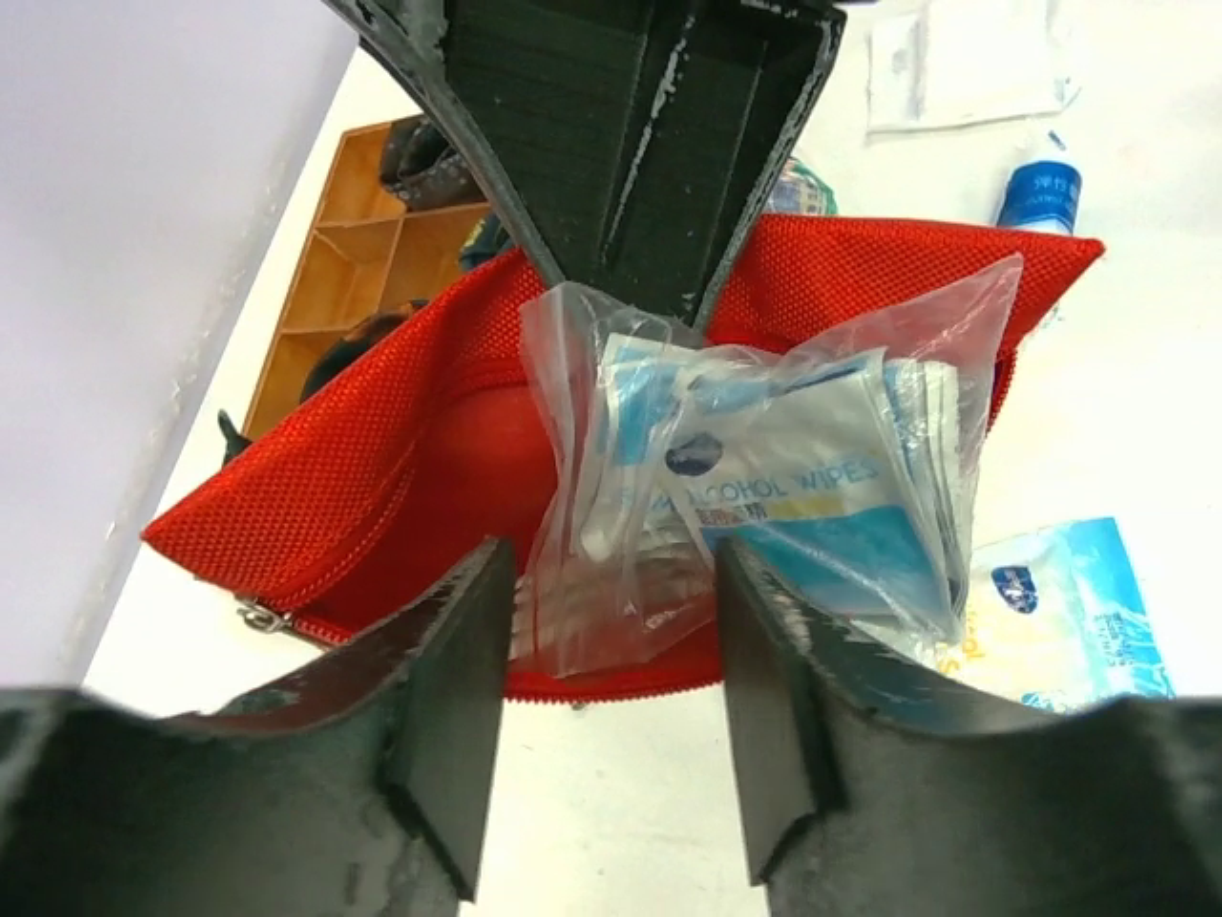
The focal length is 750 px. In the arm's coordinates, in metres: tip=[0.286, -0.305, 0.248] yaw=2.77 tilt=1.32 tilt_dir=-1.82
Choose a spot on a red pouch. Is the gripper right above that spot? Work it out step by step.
Red pouch: pixel (417, 457)
Going straight down, the gripper lands at: (610, 553)
Offset right in the picture ≈ -0.025 m
Offset up in the picture ≈ 0.014 m
Picture right, in the arm's axes = (cos(yaw), sin(yaw)) = (cos(2.77), sin(2.77)) = (-0.932, 0.363)
Picture up, in the arm's axes = (-sin(yaw), cos(yaw)) = (-0.363, -0.932)
Move = offset right × picture right + offset up × picture up = -0.025 × (-0.932, 0.363) + 0.014 × (-0.363, -0.932) = (0.018, -0.022) m
New position = tip + move = (0.286, -0.305) + (0.018, -0.022) = (0.304, -0.327) m
Length of the move = √(0.018² + (-0.022)²) = 0.028 m
Lined up (within 0.02 m)? 0.028 ≥ 0.02, so no
